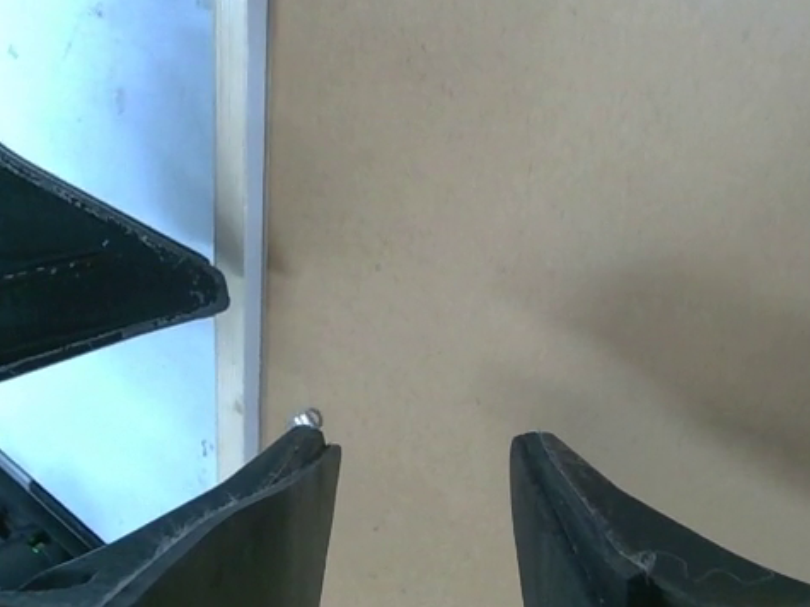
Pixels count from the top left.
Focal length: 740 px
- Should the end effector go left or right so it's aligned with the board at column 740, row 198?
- right
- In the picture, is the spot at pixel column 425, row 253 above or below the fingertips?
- above
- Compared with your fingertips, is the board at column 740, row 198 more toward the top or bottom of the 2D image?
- top
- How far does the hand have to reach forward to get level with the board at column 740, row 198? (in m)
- roughly 0.041 m
